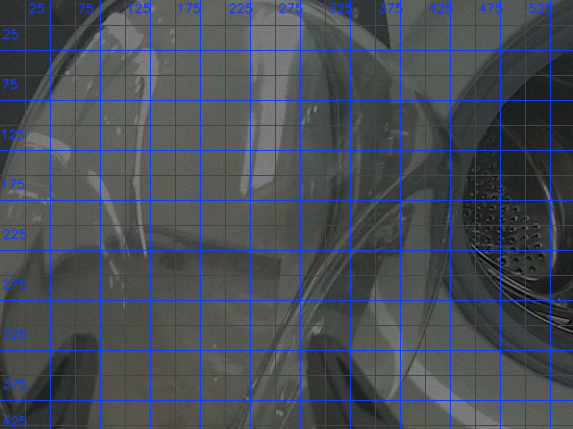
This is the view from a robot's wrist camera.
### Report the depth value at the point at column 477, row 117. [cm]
47.5 cm

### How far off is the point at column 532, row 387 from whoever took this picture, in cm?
53.1 cm

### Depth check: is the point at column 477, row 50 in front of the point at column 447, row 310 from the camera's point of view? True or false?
true

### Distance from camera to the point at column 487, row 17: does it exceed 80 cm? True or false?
false

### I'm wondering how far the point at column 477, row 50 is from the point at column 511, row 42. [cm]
2.3 cm

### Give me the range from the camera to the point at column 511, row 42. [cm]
45.4 cm

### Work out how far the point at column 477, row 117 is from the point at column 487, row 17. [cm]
7.4 cm

